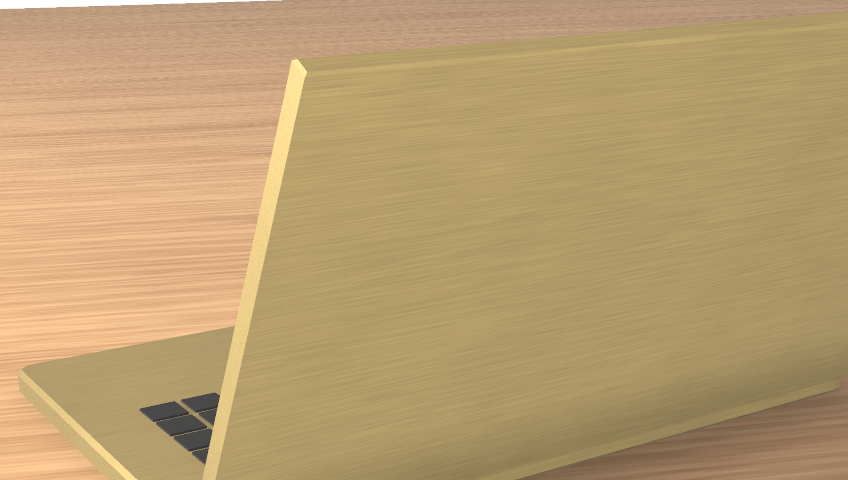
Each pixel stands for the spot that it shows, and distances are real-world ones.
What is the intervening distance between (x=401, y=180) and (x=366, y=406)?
0.324 ft

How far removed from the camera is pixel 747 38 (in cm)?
43.8

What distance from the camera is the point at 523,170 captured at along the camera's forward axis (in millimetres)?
426

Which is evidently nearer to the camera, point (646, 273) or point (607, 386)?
point (646, 273)

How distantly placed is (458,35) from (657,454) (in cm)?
166.4

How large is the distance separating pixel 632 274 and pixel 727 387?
119 mm

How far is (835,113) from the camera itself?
49.0cm

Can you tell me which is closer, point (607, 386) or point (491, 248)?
point (491, 248)

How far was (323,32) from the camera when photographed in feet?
7.43

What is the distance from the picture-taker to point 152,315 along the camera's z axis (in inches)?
30.39

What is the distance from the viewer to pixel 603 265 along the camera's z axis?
482 mm

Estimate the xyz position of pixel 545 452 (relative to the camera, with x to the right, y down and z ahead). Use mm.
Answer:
(48, 83, 548)

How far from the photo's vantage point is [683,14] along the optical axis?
2.47 m

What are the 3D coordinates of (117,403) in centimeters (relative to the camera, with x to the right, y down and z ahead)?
(-13.3, 7.1, 60.7)

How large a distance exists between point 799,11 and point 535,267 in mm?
2168

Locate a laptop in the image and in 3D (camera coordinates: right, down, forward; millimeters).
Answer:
(508, 264), at (27, 8, 454)

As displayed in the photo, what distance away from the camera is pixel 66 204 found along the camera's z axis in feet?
3.44

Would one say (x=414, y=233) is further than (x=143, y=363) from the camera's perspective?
No
